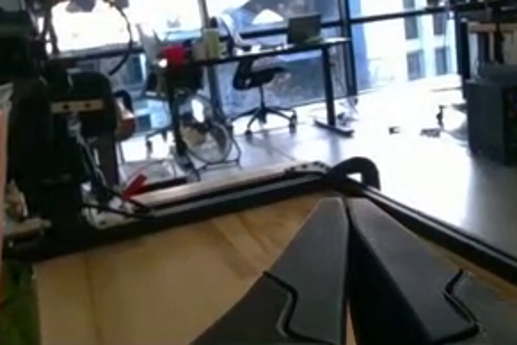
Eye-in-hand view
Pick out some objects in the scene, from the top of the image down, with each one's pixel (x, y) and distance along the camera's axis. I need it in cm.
1. laptop: [302, 29], 457.7 cm
2. black desk: [326, 45], 456.4 cm
3. black office chair: [246, 77], 463.0 cm

